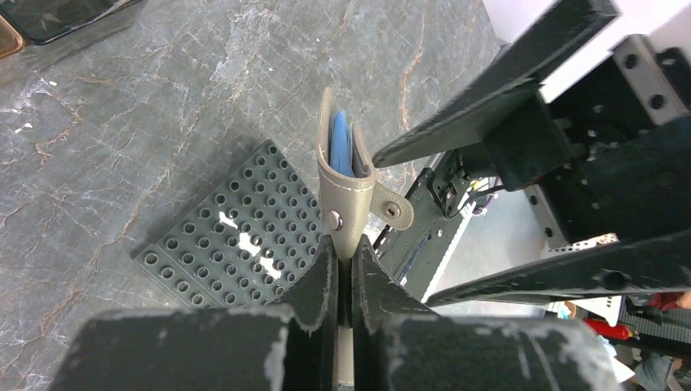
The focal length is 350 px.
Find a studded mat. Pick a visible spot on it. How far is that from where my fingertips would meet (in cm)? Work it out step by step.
Where the fingertips would meet: pixel (346, 240), depth ≈ 14.9 cm
Studded mat: pixel (236, 236), depth ≈ 28.9 cm
Forward = object depth - fingertip depth = 28.9 - 14.9 = 14.0 cm
Right of the fingertips ≈ -9.2 cm
Down from the fingertips ≈ 1.4 cm
Total distance = √(forward² + right² + down²) = √(14.0² + (-9.2)² + 1.4²) = 16.8 cm
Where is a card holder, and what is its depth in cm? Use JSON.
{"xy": [345, 191], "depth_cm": 10.4}
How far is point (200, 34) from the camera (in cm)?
29.2
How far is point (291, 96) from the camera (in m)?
0.350
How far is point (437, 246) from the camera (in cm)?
50.7
